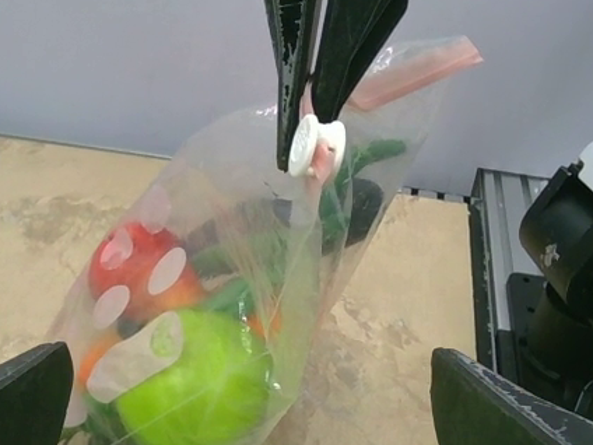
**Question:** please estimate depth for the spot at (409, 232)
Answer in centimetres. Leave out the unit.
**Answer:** 60.9

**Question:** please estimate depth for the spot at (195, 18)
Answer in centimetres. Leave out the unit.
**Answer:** 68.2

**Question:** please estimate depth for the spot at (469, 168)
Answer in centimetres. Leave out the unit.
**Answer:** 71.4

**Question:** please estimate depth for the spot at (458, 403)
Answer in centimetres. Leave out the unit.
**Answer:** 12.5

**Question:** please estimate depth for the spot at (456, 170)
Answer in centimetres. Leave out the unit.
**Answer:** 71.6

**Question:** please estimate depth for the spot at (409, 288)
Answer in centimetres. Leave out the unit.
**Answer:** 53.5

